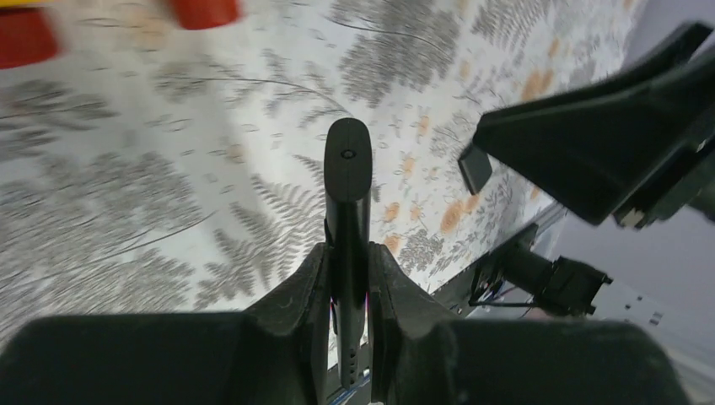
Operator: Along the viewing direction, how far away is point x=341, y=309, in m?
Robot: The depth is 0.136 m.
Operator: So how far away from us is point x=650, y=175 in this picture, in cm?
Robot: Somewhere near 17.8 cm.
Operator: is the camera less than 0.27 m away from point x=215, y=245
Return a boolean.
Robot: True
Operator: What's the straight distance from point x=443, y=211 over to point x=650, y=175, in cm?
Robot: Approximately 21.6 cm.
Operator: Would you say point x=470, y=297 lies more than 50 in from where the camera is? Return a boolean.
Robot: False
